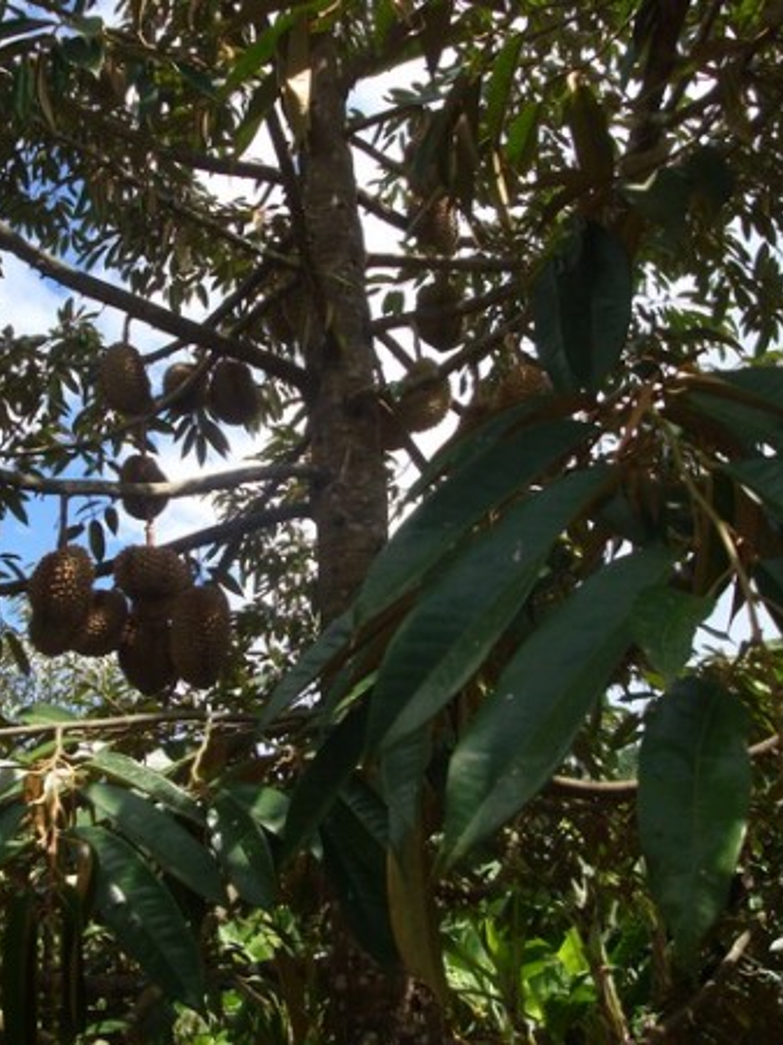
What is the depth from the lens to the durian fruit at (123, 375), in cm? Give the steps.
Edge pixels: (123, 342), (123, 416)
Actual span across the line of sight ≈ 14.5 cm
Apparent span = 416 - 342 = 74 px
Focal length ≈ 1160 px
Depth = focal length * actual span / apparent span = 1160 * 14.5 / 74 = 227.3 cm
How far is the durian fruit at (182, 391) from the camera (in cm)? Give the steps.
Edge pixels: (182, 361), (182, 414)
Actual span across the line of sight ≈ 11.8 cm
Apparent span = 414 - 361 = 53 px
Depth = focal length * actual span / apparent span = 1160 * 11.8 / 53 = 258.3 cm
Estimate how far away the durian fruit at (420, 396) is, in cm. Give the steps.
Edge pixels: (423, 358), (423, 432)
Actual span across the line of sight ≈ 13.6 cm
Apparent span = 432 - 358 = 74 px
Depth = focal length * actual span / apparent span = 1160 * 13.6 / 74 = 213.2 cm
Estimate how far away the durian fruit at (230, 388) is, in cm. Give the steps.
Edge pixels: (234, 359), (234, 426)
Actual span across the line of sight ≈ 14.0 cm
Apparent span = 426 - 359 = 67 px
Depth = focal length * actual span / apparent span = 1160 * 14.0 / 67 = 242.4 cm
